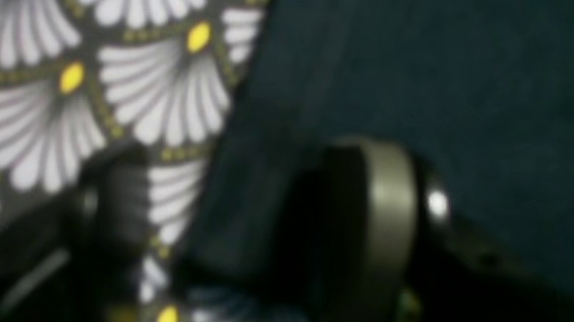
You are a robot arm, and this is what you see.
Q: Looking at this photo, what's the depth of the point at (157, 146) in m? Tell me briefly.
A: I'd say 0.118 m.
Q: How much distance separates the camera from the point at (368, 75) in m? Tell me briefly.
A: It's roughly 0.129 m from the lens.
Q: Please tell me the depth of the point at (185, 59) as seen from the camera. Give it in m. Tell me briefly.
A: Depth: 0.121 m.
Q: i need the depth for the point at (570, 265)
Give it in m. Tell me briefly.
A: Around 0.133 m.
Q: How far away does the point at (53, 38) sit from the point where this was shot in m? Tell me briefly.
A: It's 0.116 m away.
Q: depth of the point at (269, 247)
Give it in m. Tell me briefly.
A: I'd estimate 0.117 m.
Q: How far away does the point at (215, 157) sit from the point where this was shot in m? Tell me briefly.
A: I'd say 0.118 m.
